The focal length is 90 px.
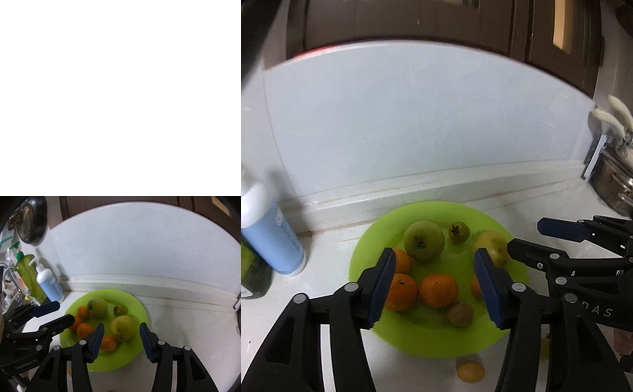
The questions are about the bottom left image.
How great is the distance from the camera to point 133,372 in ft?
0.45

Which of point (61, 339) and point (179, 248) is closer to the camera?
point (179, 248)

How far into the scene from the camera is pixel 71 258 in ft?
0.77

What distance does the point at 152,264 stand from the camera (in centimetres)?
20.4

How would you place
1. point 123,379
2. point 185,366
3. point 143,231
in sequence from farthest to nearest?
point 143,231 → point 123,379 → point 185,366

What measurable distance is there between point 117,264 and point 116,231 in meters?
0.09

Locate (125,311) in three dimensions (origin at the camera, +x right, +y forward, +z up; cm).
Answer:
(0.9, 21.6, -2.7)

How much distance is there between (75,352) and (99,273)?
9.29 inches

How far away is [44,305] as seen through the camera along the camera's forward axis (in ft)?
0.38

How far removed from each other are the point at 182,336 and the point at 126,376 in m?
0.15

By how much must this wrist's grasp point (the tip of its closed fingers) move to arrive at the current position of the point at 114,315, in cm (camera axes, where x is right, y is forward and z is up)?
(-1.8, 9.9, -0.3)

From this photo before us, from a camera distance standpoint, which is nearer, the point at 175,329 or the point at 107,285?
the point at 175,329

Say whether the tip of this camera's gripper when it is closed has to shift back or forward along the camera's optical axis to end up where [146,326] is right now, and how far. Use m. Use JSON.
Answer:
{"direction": "back", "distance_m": 0.026}

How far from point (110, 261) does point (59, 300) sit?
222 mm

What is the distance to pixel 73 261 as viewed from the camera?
9.53 inches

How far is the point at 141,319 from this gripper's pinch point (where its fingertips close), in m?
0.08

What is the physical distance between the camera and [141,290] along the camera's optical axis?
0.834 ft

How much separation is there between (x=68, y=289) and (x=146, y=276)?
0.29 m

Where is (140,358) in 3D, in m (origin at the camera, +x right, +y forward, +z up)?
(0.036, 0.157, -0.117)

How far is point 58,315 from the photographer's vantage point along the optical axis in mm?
250

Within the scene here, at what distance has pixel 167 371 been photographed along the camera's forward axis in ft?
0.14

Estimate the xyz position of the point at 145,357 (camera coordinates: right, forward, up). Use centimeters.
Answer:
(4.7, 15.6, -11.7)

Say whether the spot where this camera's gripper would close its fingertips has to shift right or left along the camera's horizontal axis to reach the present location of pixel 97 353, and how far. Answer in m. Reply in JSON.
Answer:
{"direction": "left", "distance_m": 0.025}

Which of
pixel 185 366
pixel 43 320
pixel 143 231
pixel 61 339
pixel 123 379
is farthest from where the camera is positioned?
pixel 43 320

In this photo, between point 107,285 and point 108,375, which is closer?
point 108,375

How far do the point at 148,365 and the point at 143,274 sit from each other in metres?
0.21

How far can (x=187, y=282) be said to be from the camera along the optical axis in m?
0.21
